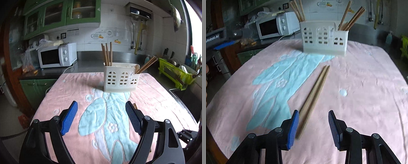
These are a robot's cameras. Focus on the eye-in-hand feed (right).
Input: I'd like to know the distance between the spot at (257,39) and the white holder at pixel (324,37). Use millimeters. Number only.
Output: 1095
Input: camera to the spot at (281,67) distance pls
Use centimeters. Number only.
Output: 33.1
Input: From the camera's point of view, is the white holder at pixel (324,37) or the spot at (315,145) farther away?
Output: white holder at pixel (324,37)
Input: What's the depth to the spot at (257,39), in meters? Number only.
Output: 1.034
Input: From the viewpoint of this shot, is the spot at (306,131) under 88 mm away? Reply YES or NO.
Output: NO.
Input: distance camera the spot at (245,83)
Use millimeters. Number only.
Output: 293
